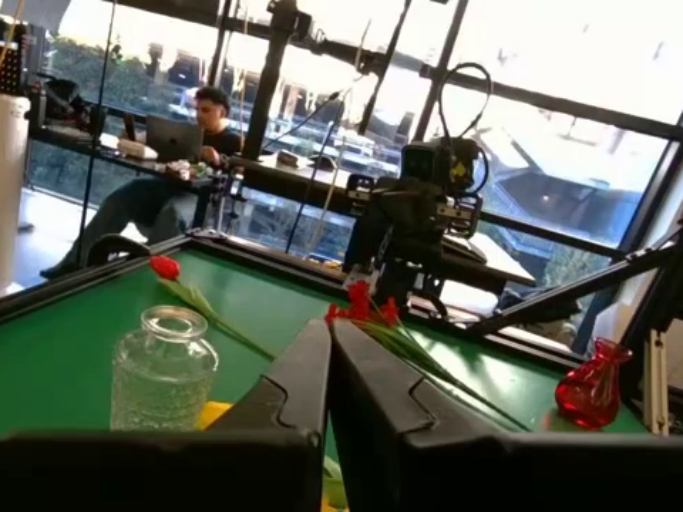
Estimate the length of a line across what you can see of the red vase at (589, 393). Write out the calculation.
True size ≈ 11.5 cm
Edges: (575, 423), (615, 342)
Size in the image = √((615 - 575)² + (423 - 342)²) = 90 px
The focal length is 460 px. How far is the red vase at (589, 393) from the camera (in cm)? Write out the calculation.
Depth = focal length × true size / size in the image = 460 × 11.5 / 90 = 58.8 cm
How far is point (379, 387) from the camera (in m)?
0.070
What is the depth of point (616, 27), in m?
2.812
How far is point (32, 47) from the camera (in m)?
2.133
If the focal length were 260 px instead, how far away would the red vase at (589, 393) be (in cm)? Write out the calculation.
Depth = focal length × true size / size in the image = 260 × 11.5 / 90 = 33.2 cm
